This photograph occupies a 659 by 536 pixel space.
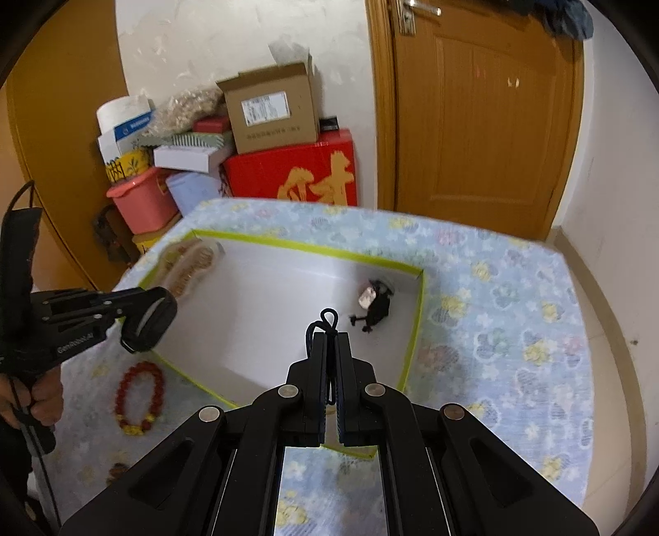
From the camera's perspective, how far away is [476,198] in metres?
0.86

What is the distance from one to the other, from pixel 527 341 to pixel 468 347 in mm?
64

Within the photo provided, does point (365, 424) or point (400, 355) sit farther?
point (400, 355)

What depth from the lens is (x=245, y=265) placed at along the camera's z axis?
0.28 m

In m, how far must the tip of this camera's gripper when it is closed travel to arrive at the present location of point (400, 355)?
0.08

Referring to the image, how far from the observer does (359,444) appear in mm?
65

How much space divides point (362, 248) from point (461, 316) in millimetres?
128

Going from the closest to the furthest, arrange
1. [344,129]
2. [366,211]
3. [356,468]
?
[356,468] → [366,211] → [344,129]

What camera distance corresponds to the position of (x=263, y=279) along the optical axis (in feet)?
0.84

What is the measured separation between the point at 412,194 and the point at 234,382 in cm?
89.5

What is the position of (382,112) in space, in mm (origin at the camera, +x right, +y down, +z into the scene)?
(175, -534, 690)

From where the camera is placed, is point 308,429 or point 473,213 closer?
point 308,429

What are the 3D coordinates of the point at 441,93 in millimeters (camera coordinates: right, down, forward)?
(360, -584, 593)

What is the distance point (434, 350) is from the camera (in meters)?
0.18

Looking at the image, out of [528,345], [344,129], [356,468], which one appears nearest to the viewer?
[356,468]

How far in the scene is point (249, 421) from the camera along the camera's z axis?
60 mm

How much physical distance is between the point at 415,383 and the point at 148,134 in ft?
2.93

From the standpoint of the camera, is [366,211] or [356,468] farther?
[366,211]

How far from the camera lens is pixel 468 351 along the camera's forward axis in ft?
0.58

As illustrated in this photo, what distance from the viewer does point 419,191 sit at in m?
0.87

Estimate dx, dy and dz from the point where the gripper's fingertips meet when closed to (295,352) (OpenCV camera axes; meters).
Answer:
(-0.027, 0.024, 0.067)

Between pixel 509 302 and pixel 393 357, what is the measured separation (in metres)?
0.13

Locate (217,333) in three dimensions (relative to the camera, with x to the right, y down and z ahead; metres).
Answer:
(-0.103, 0.053, 0.215)

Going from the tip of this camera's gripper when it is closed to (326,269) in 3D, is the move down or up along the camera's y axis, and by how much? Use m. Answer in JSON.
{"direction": "up", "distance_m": 0.043}

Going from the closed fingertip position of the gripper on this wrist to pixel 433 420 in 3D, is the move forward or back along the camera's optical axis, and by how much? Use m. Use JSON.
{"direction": "back", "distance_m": 0.064}

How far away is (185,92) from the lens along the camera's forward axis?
472 millimetres

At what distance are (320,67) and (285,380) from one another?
2.792ft
